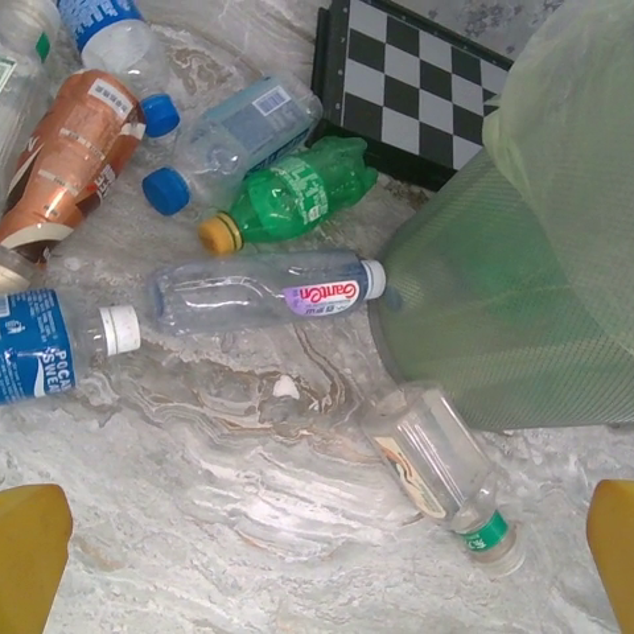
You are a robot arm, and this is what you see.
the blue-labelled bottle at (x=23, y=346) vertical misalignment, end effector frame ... Down 6cm.
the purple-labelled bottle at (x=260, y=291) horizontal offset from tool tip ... Left 5cm.
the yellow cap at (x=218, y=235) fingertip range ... 30cm.
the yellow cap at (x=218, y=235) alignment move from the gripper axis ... Left 8cm, down 4cm.
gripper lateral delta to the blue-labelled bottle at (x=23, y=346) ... Left 17cm.
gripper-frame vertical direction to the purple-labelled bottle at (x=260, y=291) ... Down.
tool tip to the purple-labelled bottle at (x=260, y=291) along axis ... 27cm.
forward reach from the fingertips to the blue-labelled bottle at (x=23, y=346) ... 18cm.
